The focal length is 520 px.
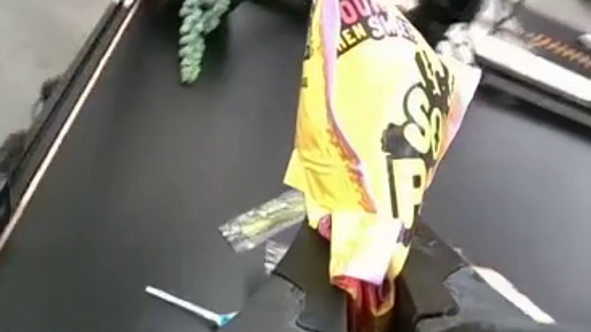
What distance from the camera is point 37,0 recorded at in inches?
67.33

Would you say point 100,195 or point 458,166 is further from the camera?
point 458,166

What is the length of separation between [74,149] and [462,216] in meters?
0.38

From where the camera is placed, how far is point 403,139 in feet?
0.28

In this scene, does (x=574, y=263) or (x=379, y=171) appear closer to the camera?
(x=379, y=171)

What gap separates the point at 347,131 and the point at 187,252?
32.7 centimetres

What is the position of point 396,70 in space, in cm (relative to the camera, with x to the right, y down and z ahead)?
(1.7, -1.6, 8.7)

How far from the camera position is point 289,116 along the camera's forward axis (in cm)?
54.0

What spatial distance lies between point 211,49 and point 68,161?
0.22 m

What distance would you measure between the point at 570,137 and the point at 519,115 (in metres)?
0.09

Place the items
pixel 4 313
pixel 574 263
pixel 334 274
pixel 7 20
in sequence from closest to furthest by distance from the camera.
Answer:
pixel 334 274, pixel 4 313, pixel 574 263, pixel 7 20

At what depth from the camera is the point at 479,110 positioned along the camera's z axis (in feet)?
2.31

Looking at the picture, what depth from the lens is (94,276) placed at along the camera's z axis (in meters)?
0.35

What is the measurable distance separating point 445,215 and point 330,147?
47.2cm

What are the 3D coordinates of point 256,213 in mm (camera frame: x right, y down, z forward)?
(-32, 39, 436)

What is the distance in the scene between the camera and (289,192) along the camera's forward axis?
46.9 centimetres

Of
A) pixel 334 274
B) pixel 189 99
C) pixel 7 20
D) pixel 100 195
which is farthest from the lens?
pixel 7 20

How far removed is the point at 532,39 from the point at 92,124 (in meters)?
3.04

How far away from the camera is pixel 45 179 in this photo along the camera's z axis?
384mm

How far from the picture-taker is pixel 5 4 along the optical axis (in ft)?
5.38

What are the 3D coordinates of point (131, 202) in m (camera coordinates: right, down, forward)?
(-0.126, 0.027, 0.399)

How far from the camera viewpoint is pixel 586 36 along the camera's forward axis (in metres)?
3.27

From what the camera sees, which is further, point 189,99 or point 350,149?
point 189,99
